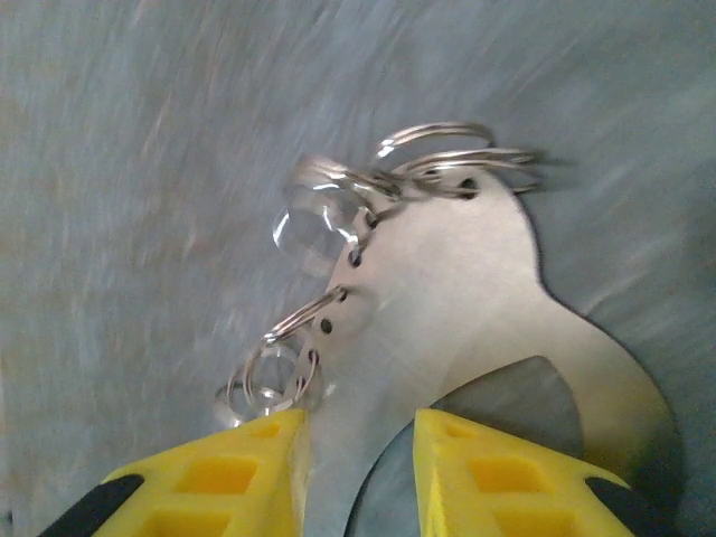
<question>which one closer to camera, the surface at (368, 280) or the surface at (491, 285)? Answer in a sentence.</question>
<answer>Of the surface at (368, 280) and the surface at (491, 285), nearest the camera position is the surface at (491, 285).</answer>
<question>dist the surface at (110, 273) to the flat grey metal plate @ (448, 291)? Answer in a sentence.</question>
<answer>The segment joining the surface at (110, 273) and the flat grey metal plate @ (448, 291) has a length of 7.6 inches.</answer>
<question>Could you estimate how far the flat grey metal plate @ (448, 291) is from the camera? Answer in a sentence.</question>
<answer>The depth at the flat grey metal plate @ (448, 291) is 3.6 inches.</answer>
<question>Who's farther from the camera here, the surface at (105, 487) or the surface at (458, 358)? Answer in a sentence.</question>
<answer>Measured from the camera, the farther of the surface at (105, 487) and the surface at (458, 358) is the surface at (458, 358).</answer>
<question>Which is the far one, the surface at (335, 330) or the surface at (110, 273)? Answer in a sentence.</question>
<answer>When the surface at (335, 330) and the surface at (110, 273) are compared by camera distance, the farther is the surface at (110, 273).</answer>
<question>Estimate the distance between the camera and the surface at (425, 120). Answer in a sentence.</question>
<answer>From where the picture was taken, the surface at (425, 120) is about 3.6 inches away.</answer>
